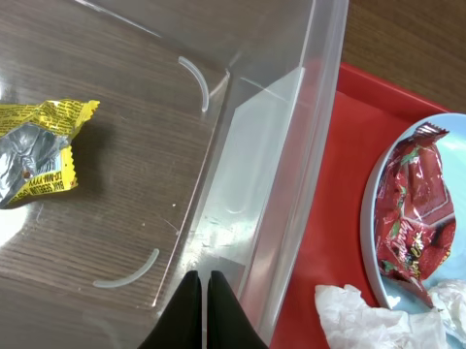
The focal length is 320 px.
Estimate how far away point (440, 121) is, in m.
0.23
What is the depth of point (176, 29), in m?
0.20
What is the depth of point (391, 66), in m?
0.26
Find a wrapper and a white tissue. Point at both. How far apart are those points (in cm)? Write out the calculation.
Wrapper: pixel (415, 212), depth ≈ 21.8 cm
White tissue: pixel (360, 326), depth ≈ 17.8 cm
Offset in the image plane ≈ 8.3 cm
Depth offset = 21.8 - 17.8 = 4.0 cm
Distance = √(offset in the image plane² + depth offset²) = √(8.3² + 4.0²) = 9.2 cm
